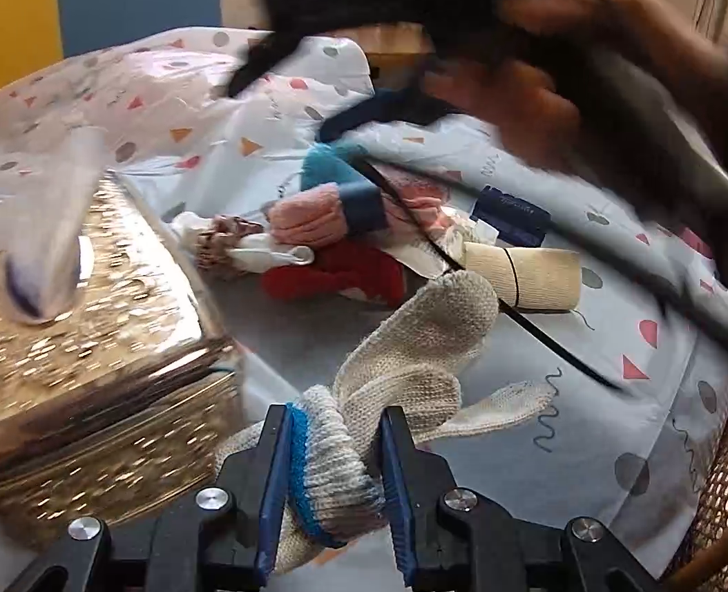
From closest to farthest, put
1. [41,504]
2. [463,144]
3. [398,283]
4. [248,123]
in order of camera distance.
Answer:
[41,504], [398,283], [248,123], [463,144]

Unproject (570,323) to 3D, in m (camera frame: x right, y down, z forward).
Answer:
(0.166, 0.021, 0.311)

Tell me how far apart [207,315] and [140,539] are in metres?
0.092

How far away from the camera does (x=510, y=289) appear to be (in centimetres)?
30.0

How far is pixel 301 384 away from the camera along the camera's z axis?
0.796 ft

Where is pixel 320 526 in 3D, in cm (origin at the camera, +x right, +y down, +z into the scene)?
(-1.1, 6.3, 10.3)

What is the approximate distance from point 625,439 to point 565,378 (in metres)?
0.062

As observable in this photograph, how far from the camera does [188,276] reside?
0.158 m

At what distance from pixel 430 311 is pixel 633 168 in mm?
85

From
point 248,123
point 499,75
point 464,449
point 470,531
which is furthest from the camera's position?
point 248,123

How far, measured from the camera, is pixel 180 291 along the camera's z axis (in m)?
0.146

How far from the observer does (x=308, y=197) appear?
11.11 inches

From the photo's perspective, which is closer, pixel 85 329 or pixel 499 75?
pixel 85 329

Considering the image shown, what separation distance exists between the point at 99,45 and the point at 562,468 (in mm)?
1024

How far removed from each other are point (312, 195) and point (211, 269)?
0.088 metres

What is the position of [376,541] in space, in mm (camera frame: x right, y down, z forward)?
(8, 116, 177)

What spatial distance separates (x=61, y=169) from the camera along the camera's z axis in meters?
0.112

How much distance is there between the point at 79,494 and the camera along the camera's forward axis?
0.377 feet

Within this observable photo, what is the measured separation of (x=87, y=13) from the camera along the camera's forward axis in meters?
0.602

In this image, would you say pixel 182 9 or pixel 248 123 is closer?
pixel 248 123

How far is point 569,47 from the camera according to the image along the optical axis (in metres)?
0.124

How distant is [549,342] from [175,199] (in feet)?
1.127

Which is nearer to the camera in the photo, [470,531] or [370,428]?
[470,531]
